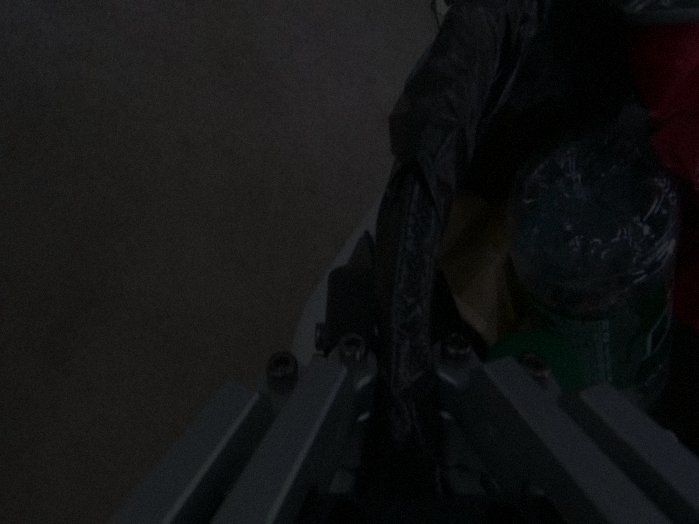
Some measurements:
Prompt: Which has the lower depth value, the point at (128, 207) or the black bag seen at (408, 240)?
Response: black bag seen at (408, 240)

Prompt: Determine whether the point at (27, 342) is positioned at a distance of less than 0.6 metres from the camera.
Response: Yes

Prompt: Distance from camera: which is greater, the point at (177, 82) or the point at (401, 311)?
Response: point at (177, 82)

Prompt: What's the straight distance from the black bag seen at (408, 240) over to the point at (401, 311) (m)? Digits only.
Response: 0.014

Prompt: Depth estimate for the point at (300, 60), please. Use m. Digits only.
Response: 0.842

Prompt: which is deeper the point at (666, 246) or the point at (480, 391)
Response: point at (666, 246)

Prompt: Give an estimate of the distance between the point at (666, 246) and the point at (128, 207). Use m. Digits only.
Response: 0.596

